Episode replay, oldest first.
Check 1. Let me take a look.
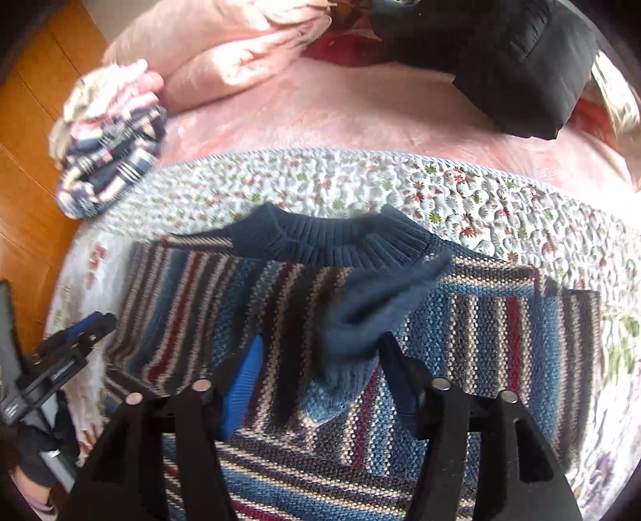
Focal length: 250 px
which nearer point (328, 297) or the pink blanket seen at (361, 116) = Point (328, 297)
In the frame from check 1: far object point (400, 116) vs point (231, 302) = Point (400, 116)
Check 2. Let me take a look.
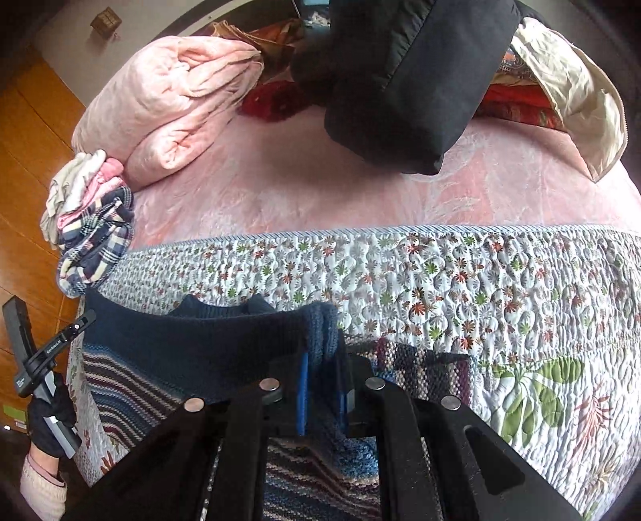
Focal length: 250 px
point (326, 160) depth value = 0.37 metres
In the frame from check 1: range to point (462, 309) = 0.16 metres
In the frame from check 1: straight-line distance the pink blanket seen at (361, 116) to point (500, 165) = 0.21 metres
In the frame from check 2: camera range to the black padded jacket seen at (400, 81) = 0.18 metres
